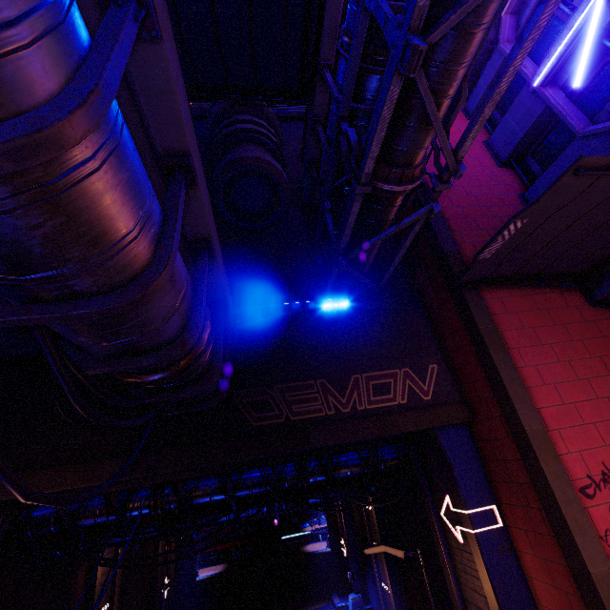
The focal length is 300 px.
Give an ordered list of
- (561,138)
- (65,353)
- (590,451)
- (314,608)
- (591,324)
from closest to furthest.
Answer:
(65,353) < (590,451) < (591,324) < (561,138) < (314,608)

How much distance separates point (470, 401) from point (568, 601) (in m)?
4.26

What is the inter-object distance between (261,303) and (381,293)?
4173mm

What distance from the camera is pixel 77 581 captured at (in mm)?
12398

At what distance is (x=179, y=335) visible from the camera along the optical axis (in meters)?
4.40

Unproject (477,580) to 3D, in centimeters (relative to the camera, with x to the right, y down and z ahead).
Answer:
(459, 732, 809)

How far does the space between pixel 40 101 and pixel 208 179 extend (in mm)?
12999

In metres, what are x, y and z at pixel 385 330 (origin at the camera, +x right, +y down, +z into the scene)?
(2.68, 0.84, 10.13)

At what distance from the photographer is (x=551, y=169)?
9.76 meters

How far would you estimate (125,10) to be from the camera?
2.17 meters

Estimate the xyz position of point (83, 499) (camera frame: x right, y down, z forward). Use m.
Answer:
(-3.28, 2.88, 4.51)

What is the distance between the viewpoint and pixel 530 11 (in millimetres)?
9992

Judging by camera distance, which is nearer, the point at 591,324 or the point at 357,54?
the point at 357,54

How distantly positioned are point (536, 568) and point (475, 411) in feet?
11.6

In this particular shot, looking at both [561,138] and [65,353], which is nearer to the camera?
[65,353]

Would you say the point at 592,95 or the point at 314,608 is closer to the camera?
the point at 592,95

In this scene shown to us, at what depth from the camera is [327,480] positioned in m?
10.8

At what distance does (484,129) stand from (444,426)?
12.1 metres

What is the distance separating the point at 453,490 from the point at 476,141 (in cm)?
1262

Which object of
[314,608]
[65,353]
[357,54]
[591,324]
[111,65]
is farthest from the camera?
[314,608]

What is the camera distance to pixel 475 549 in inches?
305

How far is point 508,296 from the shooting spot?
8.73 m

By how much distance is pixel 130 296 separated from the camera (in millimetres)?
2779
